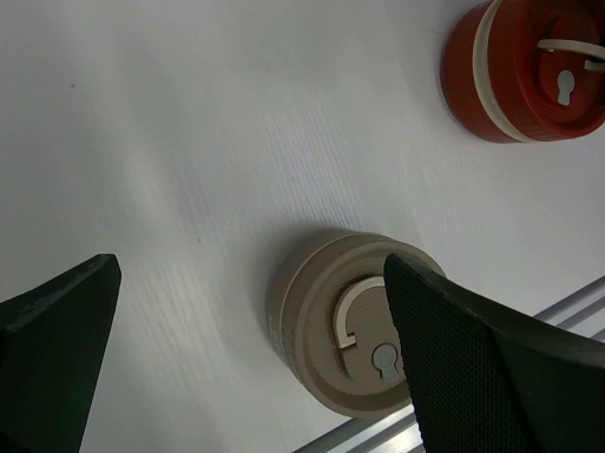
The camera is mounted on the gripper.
> teleop check: sideways distance from claw to the red lid at (564, 5)?
220 mm to the right
> Tool tip moves 100 mm along its heading. Still short of the red lid at (564, 5) afterwards?
Yep
